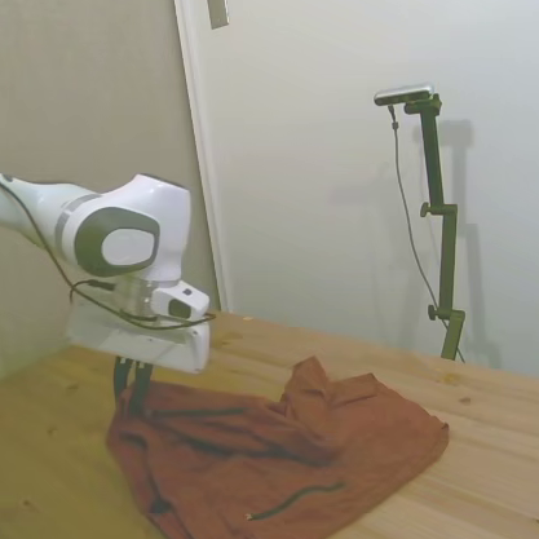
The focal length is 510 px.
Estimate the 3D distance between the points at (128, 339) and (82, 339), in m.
0.069
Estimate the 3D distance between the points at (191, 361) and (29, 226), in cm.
27.5
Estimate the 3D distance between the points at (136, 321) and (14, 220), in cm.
19.9
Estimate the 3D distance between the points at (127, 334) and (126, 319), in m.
0.020
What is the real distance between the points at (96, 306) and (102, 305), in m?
0.010
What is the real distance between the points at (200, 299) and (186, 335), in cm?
5.3
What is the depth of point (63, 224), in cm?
59.2
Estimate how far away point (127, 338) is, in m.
0.703
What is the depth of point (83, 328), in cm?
71.2
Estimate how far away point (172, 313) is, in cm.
67.0
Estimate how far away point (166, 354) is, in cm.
69.8
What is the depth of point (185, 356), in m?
0.694
